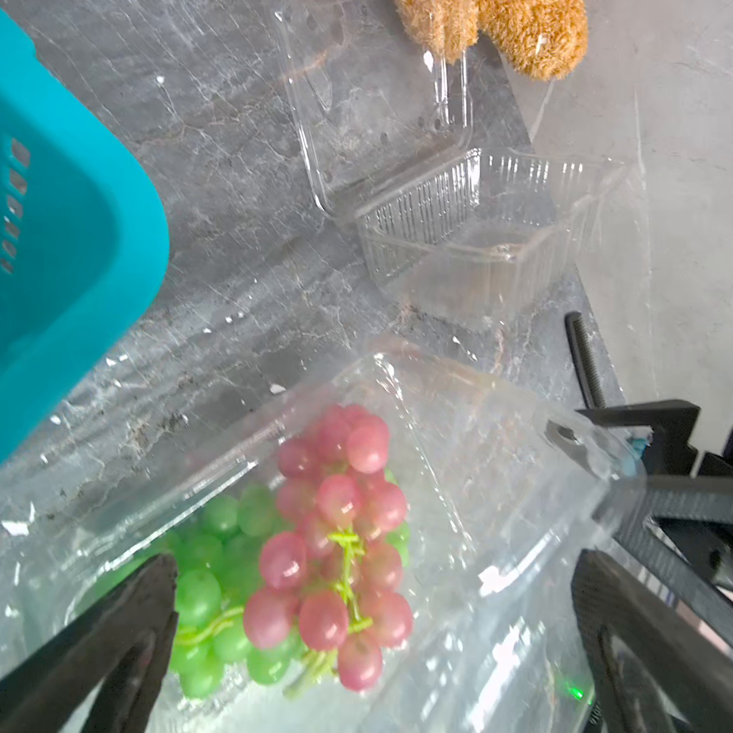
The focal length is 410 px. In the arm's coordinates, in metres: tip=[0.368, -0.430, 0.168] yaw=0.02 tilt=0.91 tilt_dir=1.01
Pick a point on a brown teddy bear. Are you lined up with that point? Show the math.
Brown teddy bear: at (536, 32)
Spot straight below the gripper: (231, 525)
Gap right in the picture ≈ 0.217 m
Gap up in the picture ≈ 0.368 m
Picture right, in the arm's axes = (cos(yaw), sin(yaw)) = (cos(0.02), sin(0.02)) = (1.000, 0.020)
Picture up, in the arm's axes = (-sin(yaw), cos(yaw)) = (-0.020, 1.000)
Move = gap right × picture right + gap up × picture up = 0.217 × (1.000, 0.020) + 0.368 × (-0.020, 1.000) = (0.210, 0.372) m
Target = tip + move = (0.368, -0.430) + (0.210, 0.372) = (0.578, -0.058) m
Length of the move = √(0.210² + 0.372²) = 0.427 m
Lined up (within 0.02 m)? 0.427 ≥ 0.02, so no
